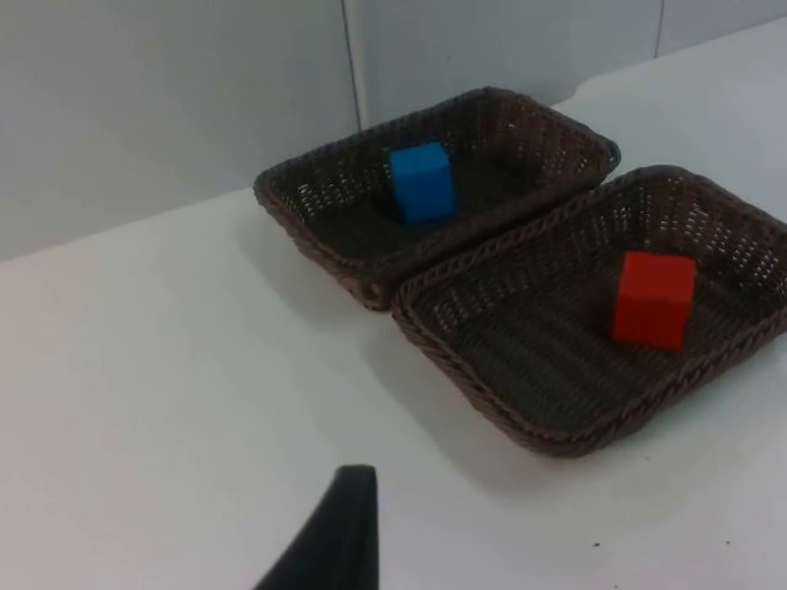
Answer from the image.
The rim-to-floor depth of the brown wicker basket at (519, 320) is 5.2 cm.
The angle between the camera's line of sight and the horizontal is 41°.
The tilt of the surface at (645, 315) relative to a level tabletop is 88°.
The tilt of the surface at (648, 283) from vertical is 89°.
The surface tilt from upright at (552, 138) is 26°.
